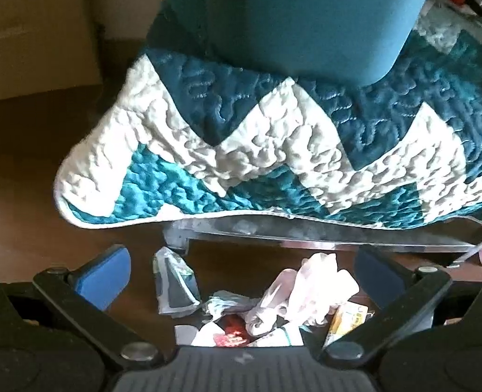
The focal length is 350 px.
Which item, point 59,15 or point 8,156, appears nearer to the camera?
point 59,15

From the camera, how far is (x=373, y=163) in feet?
1.075

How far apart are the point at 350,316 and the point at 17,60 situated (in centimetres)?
91.1

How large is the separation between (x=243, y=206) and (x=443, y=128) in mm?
255

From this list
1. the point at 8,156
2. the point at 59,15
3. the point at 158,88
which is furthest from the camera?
the point at 8,156

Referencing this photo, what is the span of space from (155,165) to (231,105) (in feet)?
0.351

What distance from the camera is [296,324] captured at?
53.3 cm

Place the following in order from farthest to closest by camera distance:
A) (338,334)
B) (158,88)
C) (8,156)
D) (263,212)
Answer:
(8,156), (338,334), (263,212), (158,88)

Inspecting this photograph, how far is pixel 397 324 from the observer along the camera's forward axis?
7.0 cm

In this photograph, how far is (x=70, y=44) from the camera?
701 mm

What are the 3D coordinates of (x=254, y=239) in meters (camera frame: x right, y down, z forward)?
(0.022, 0.067, 0.543)

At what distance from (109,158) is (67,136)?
1.701ft

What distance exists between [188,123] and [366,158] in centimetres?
17.0

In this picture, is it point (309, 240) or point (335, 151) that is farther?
point (309, 240)

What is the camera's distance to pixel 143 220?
16.91 inches

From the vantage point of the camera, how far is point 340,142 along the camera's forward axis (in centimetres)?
31.0

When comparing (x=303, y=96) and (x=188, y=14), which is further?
(x=188, y=14)

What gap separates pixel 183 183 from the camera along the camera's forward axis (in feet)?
1.272

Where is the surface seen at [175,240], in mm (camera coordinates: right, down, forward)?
(-110, 75, 582)

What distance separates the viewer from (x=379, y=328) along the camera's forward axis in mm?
69

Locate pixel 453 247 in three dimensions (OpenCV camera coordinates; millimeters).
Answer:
(378, 99, 548)

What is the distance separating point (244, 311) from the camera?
1.800 feet

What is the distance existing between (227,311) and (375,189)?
31.1cm
